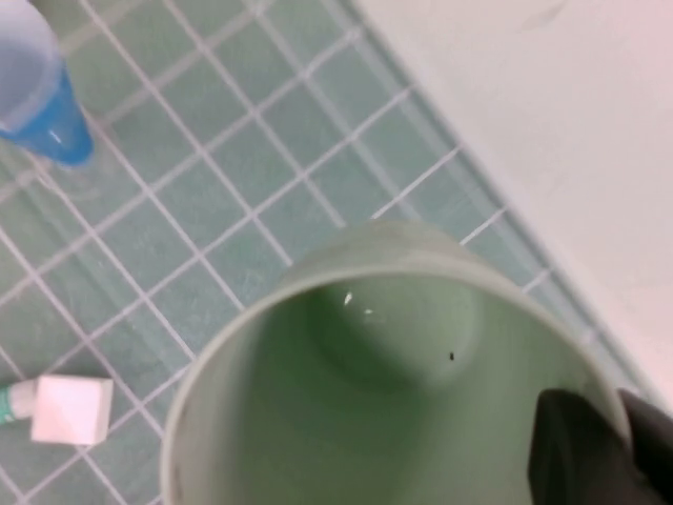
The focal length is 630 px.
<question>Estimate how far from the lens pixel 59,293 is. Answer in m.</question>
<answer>0.38 m</answer>
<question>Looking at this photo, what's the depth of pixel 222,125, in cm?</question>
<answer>41 cm</answer>
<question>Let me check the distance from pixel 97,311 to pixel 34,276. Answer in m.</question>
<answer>0.04 m</answer>
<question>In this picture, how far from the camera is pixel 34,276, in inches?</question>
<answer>15 in</answer>
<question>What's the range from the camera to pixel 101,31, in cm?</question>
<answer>41 cm</answer>
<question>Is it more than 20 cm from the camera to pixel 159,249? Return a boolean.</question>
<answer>True</answer>
